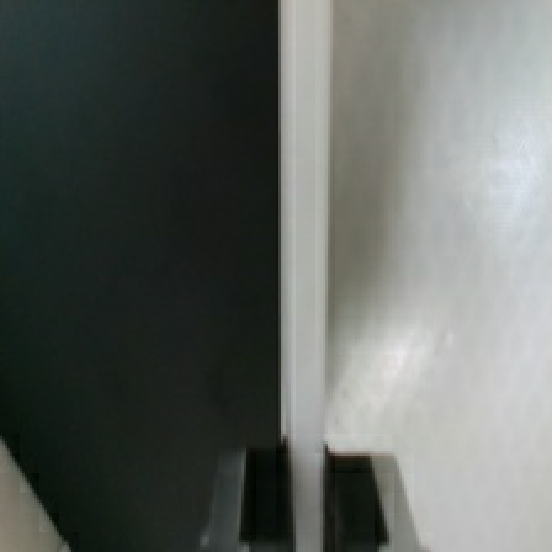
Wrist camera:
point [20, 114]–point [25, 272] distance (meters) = 0.028
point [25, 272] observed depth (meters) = 0.124
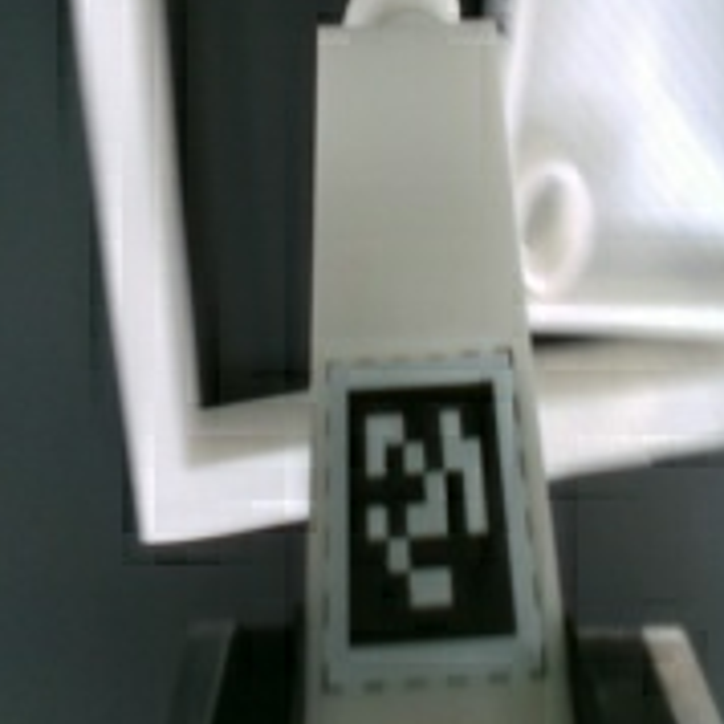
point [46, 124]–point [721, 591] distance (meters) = 0.360
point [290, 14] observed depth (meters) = 0.261
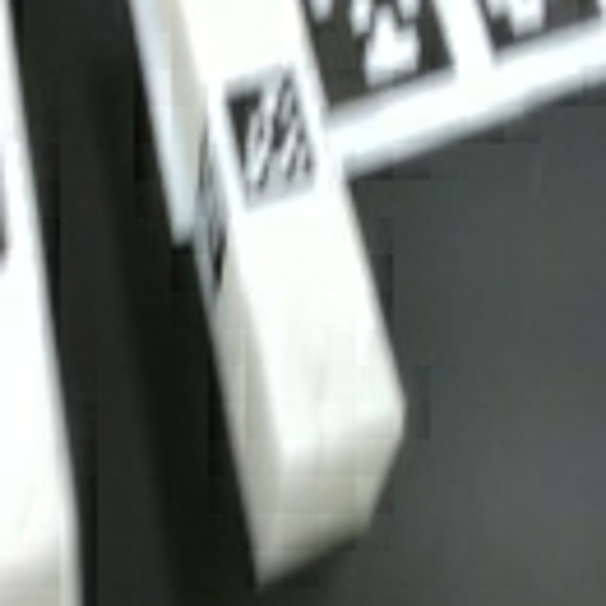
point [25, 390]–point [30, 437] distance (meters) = 0.006
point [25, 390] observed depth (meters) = 0.152
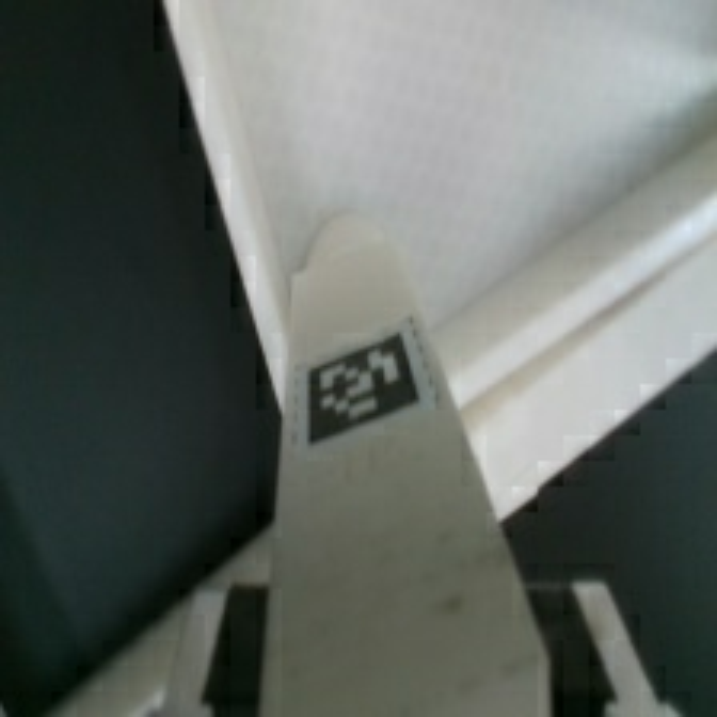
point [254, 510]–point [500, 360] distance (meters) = 0.097
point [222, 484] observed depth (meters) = 0.191
